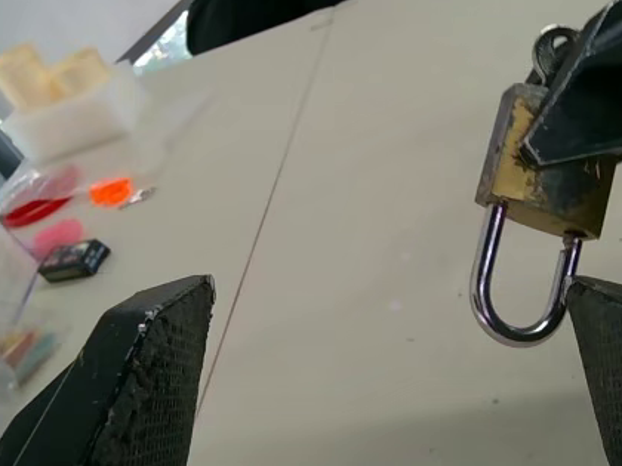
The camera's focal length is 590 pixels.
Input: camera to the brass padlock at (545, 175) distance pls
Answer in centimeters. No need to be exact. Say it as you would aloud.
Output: eleven centimetres
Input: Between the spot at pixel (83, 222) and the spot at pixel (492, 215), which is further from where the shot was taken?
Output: the spot at pixel (83, 222)
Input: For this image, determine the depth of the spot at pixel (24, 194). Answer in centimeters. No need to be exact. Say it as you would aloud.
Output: sixty-two centimetres
